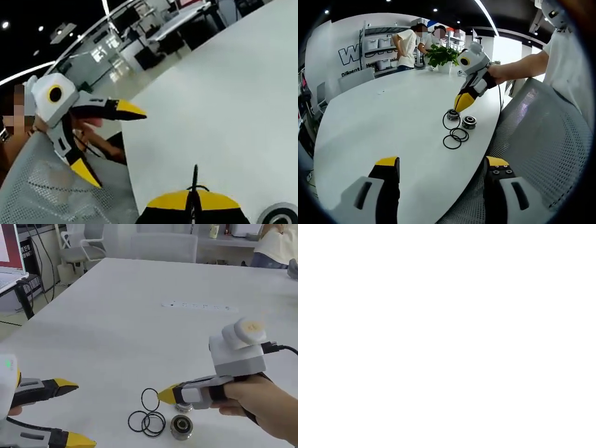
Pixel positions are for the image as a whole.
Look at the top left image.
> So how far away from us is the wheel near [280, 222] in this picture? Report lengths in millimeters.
83 mm.
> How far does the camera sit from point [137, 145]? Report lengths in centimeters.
34.1 cm.
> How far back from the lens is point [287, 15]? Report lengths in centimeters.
33.4 cm.
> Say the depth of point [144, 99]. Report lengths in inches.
19.5 in.
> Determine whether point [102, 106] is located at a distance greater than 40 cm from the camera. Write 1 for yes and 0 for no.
0
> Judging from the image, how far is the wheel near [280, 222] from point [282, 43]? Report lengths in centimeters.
34.9 cm.
